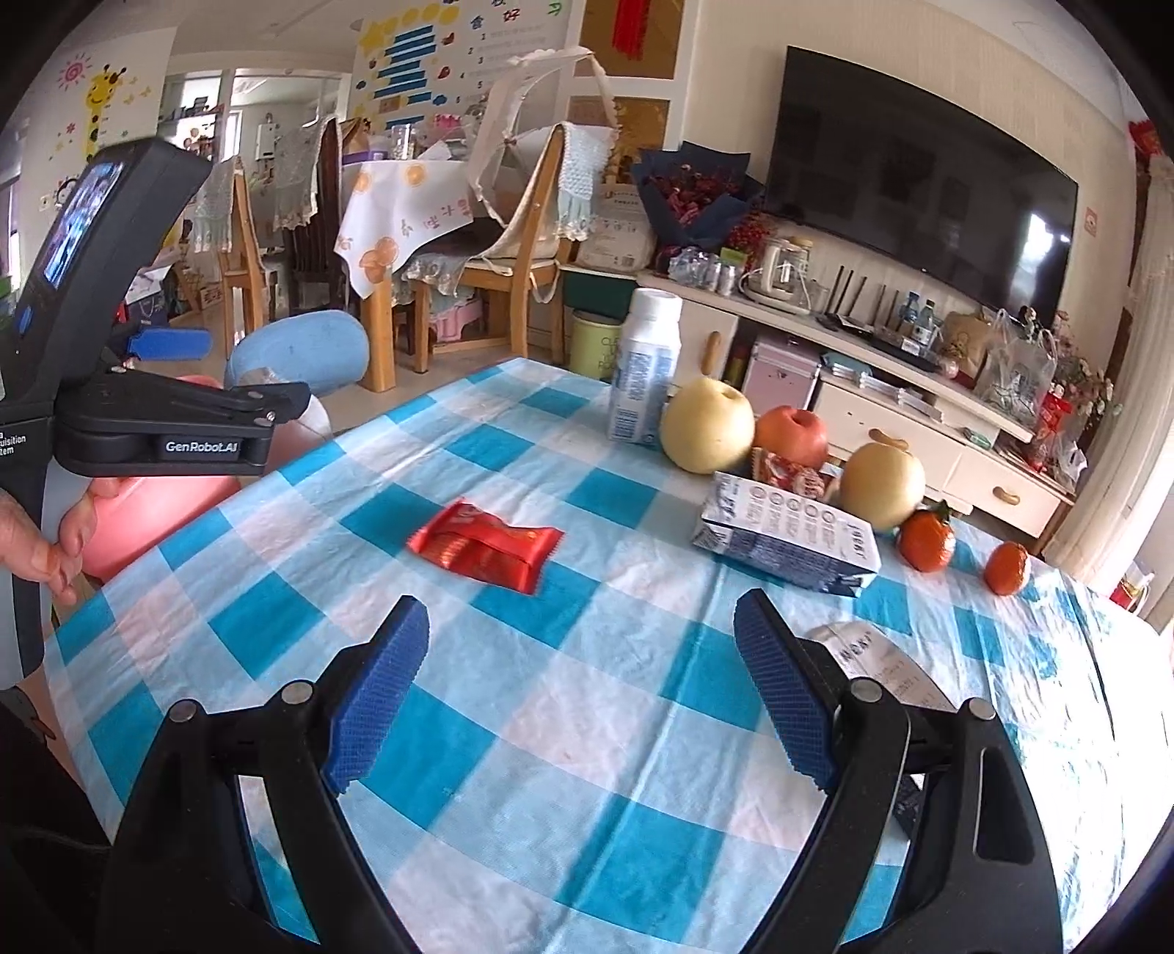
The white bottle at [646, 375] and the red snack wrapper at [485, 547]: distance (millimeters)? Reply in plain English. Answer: Measured point to point, the white bottle at [646, 375] and the red snack wrapper at [485, 547] are 204 mm apart.
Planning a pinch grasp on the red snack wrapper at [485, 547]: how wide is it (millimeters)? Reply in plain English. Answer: Width-wise, the red snack wrapper at [485, 547] comes in at 40 mm.
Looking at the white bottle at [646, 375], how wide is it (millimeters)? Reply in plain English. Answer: The true width of the white bottle at [646, 375] is 49 mm.
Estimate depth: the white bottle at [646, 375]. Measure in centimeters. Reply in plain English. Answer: The depth of the white bottle at [646, 375] is 36.6 cm.
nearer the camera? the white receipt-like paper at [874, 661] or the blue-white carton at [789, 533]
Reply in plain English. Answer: Comparing the white receipt-like paper at [874, 661] and the blue-white carton at [789, 533], the smaller distance from the camera belongs to the white receipt-like paper.
